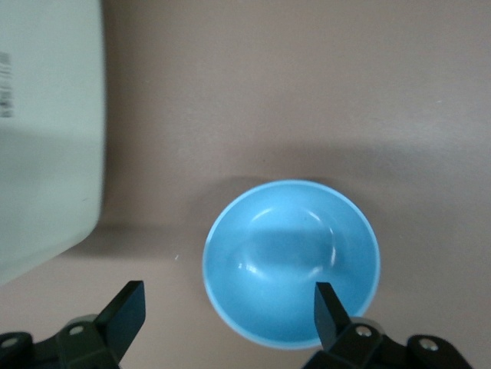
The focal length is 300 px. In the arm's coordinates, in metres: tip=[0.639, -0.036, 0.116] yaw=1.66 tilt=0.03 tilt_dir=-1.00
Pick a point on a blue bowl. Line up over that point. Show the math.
Blue bowl: at (290, 234)
Where the gripper would land: (239, 247)
Error right in the image: about 0.045 m
Error up in the image: about 0.009 m
Image right, in the arm's axes = (cos(yaw), sin(yaw)) = (cos(1.66), sin(1.66)) = (-0.089, 0.996)
Image up, in the arm's axes = (-sin(yaw), cos(yaw)) = (-0.996, -0.089)
Move = error right * image right + error up * image up = 0.045 * (-0.089, 0.996) + 0.009 * (-0.996, -0.089) = (-0.013, 0.044) m
New position = tip + move = (0.639, -0.036) + (-0.013, 0.044) = (0.626, 0.008) m
Length of the move = sqrt((-0.013)^2 + 0.044^2) = 0.046 m
Lined up before moving (within 0.02 m)? 0.046 >= 0.02, so no
